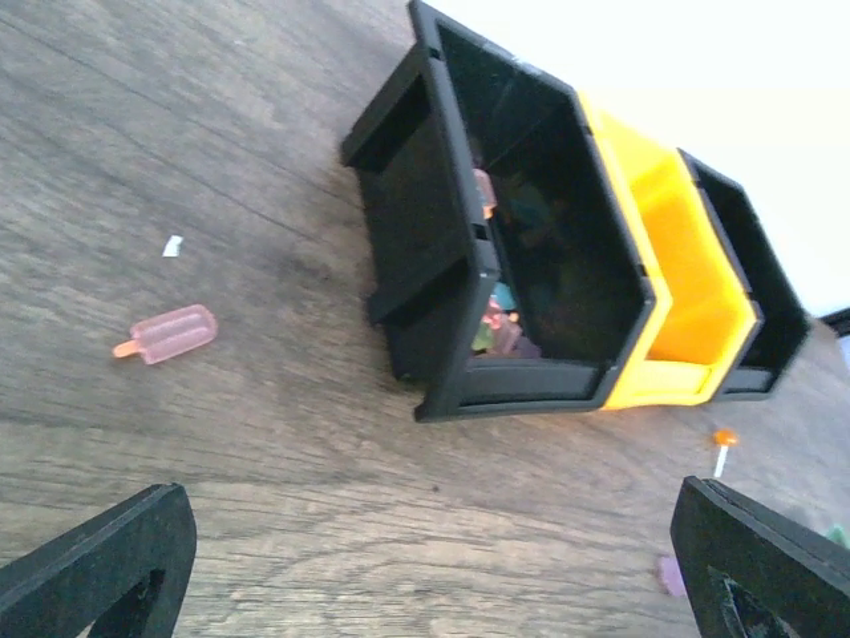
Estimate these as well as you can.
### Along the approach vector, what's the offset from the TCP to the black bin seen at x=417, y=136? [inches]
Along where the gripper points, the separation between its tips and the black bin seen at x=417, y=136 is 7.0 in.

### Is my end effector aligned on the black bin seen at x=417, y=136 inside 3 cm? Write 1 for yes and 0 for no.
0

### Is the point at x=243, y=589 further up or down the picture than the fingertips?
In the picture, the point at x=243, y=589 appears further down.

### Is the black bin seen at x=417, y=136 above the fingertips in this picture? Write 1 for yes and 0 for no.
1.

